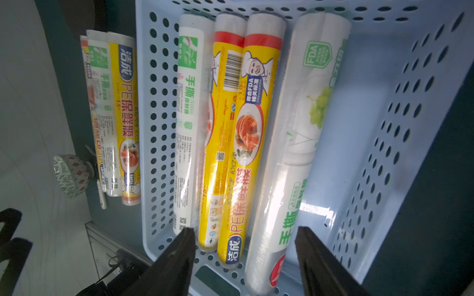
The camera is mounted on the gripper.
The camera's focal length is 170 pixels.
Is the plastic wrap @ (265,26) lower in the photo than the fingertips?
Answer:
No.
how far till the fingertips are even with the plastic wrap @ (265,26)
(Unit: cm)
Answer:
12.1 centimetres more.
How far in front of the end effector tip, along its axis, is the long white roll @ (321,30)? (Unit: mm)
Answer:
94 millimetres or so.
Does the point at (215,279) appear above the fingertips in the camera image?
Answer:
No.
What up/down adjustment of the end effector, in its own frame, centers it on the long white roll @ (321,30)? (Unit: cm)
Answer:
Go 10.6 centimetres up.
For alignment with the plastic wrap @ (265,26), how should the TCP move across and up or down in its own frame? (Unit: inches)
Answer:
Move the gripper 0.7 inches to the right and 4.4 inches up.
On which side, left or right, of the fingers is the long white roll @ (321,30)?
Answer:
Right, as far as I can tell.
